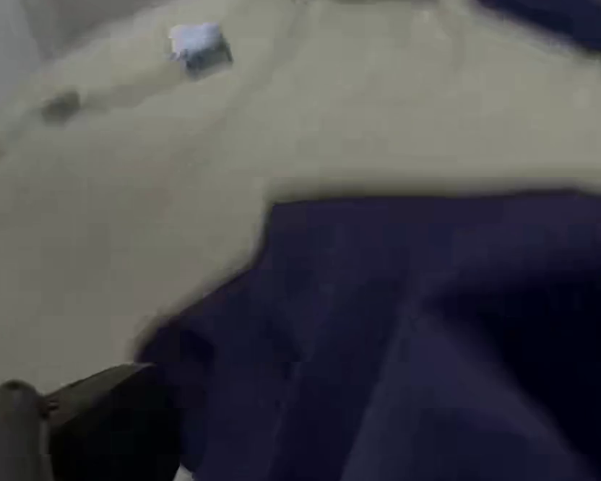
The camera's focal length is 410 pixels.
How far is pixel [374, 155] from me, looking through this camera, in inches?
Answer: 13.0 inches.
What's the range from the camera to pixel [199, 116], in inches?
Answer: 17.1 inches.
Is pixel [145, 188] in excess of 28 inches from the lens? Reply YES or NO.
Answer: NO.
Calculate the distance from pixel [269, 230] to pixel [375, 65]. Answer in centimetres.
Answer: 25.1 centimetres.
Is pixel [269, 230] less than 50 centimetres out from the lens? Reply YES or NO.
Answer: YES.
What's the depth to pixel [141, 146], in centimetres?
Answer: 42.4 centimetres.
